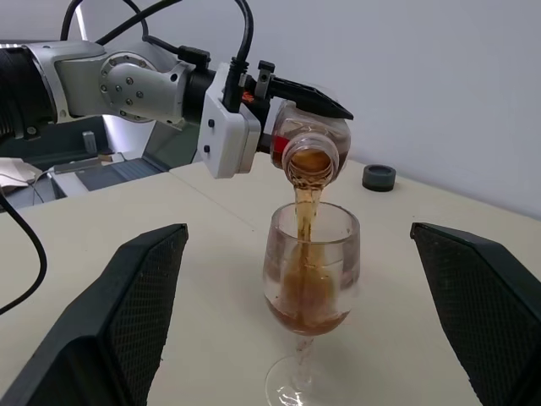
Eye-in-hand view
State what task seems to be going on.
A robot arm is pouring a brown liquid from a bottle into a stemmed glass.
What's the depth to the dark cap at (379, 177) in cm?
62.9 centimetres
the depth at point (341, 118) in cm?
24.8 centimetres
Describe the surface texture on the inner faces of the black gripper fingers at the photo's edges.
Fine grid-like mesh texture
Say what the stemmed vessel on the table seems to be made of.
It seems to be made of clear glass or transparent plastic.
